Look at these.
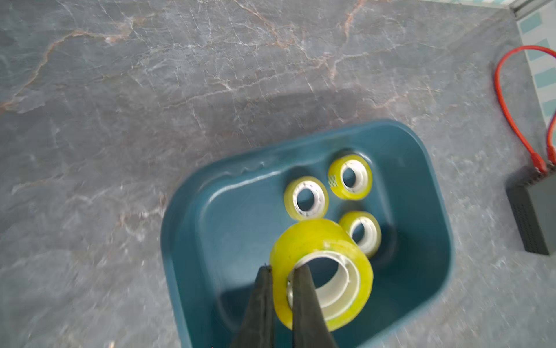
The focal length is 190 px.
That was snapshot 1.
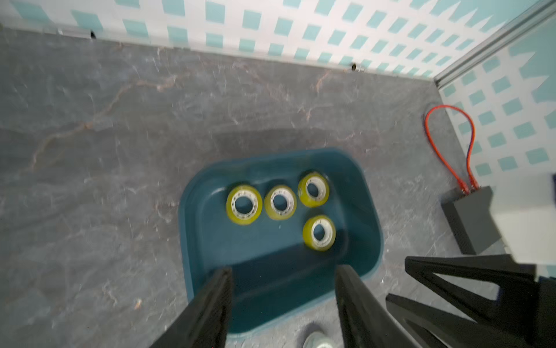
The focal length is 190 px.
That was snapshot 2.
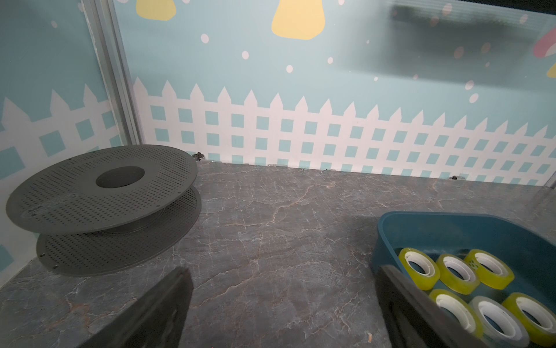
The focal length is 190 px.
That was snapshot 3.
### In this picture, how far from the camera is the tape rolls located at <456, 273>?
28.2cm

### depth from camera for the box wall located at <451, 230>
32.1cm

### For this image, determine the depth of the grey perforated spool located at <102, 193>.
24.0cm

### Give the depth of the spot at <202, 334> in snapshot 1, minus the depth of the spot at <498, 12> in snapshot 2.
-27.3cm

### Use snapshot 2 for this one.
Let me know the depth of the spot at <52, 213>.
21.0cm

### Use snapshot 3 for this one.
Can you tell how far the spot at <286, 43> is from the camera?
40.3cm

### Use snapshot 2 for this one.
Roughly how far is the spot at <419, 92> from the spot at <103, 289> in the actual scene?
71.8cm

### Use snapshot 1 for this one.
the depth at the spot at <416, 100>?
29.2cm

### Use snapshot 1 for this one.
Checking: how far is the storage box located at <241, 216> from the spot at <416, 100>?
29.7cm

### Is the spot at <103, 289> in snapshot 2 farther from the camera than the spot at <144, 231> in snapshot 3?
No

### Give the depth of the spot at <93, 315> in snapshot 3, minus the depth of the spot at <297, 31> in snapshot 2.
-18.2cm

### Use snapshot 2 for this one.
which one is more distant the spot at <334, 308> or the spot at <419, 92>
The spot at <419, 92>

